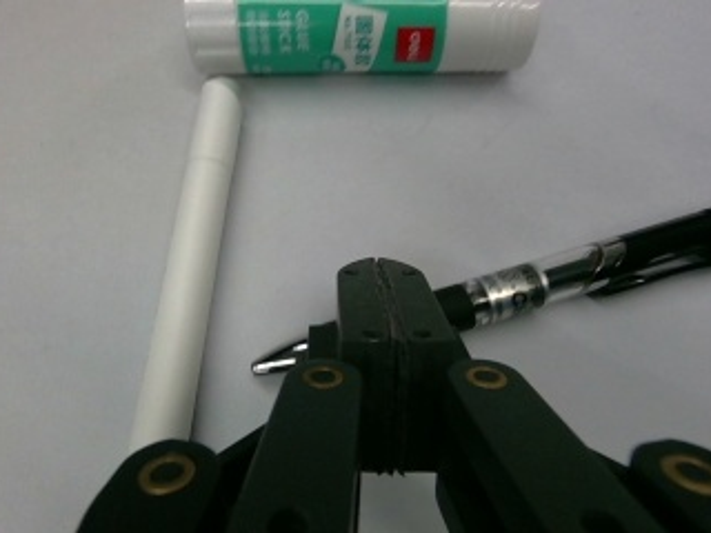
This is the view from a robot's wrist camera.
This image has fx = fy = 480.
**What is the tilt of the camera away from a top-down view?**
19 deg

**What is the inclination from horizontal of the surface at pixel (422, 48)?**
72 deg

